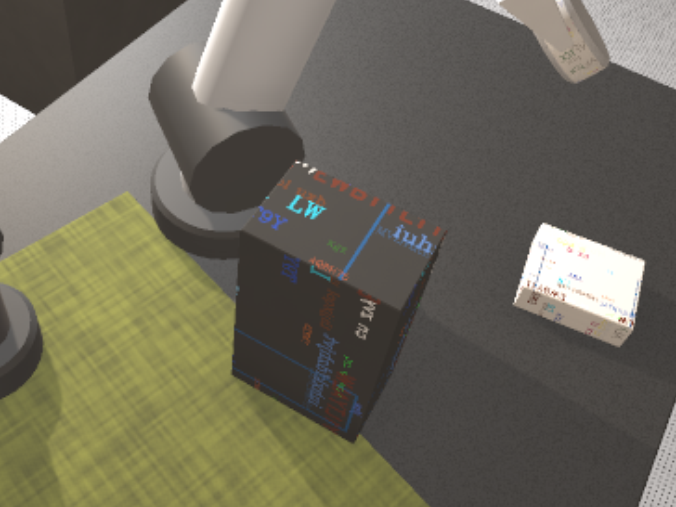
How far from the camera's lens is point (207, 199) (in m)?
0.563

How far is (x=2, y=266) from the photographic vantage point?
593 millimetres

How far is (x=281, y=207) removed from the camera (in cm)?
44.6

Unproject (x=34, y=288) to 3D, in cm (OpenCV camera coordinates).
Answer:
(-22.8, 2.7, 58.6)

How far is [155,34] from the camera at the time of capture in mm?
776

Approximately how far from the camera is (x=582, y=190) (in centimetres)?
72.2

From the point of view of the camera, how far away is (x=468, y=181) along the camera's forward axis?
71.1 centimetres

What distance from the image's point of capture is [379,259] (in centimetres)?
43.4

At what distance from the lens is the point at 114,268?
1.988 ft

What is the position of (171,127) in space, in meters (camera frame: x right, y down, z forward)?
(-0.118, -0.090, 0.556)

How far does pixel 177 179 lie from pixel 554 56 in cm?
31.7

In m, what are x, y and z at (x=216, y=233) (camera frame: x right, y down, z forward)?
(-0.092, -0.016, 0.597)

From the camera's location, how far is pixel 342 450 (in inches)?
21.49
